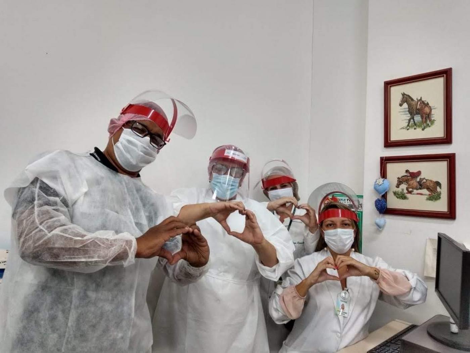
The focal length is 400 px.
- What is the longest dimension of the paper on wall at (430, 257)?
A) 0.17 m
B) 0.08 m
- A) 0.17 m
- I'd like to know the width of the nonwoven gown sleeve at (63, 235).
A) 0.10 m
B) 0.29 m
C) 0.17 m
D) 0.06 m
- C) 0.17 m
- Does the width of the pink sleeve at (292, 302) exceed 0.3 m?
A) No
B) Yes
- A) No
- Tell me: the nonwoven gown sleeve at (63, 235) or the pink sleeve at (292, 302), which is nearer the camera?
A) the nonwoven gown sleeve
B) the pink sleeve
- A) the nonwoven gown sleeve
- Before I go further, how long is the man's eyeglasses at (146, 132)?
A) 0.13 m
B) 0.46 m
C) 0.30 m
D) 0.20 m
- A) 0.13 m
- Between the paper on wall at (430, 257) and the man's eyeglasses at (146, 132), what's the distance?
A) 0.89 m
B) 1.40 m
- B) 1.40 m
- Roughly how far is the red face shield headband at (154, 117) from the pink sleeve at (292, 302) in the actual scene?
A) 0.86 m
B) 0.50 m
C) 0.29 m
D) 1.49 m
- A) 0.86 m
